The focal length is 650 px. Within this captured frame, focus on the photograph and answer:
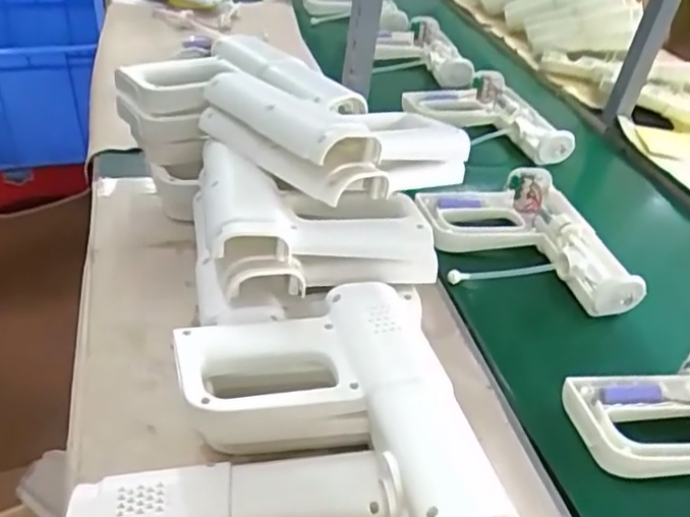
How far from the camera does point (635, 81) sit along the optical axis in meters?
0.98

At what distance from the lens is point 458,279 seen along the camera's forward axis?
26.68 inches

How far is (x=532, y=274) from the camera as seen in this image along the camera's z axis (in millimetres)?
687

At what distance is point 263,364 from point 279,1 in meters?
1.06

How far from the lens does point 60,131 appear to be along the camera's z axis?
1258mm

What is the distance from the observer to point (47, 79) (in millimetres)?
1187

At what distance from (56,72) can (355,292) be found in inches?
36.66

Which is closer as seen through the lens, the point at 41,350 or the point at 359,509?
the point at 359,509

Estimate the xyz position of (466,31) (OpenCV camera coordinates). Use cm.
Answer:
(26.0, -48.7, 139.3)

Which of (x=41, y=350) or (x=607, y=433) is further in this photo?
(x=41, y=350)

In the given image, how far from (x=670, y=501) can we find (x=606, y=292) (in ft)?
0.68

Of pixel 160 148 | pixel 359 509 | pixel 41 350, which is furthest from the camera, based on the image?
pixel 41 350

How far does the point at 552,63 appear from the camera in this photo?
3.829 feet

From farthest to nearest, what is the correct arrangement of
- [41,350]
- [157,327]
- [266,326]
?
[41,350] → [157,327] → [266,326]

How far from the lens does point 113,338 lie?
57.0 cm

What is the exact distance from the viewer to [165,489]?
424 mm

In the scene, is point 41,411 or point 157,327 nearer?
point 157,327

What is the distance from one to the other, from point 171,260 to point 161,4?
0.81 meters

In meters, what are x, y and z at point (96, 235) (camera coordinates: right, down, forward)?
(-0.255, -0.023, 0.666)

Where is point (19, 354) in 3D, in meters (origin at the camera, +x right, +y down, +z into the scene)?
(-0.592, 0.175, 1.186)

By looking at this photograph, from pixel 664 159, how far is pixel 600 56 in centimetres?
32.7

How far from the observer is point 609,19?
1181mm

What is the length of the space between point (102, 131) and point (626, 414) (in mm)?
1058
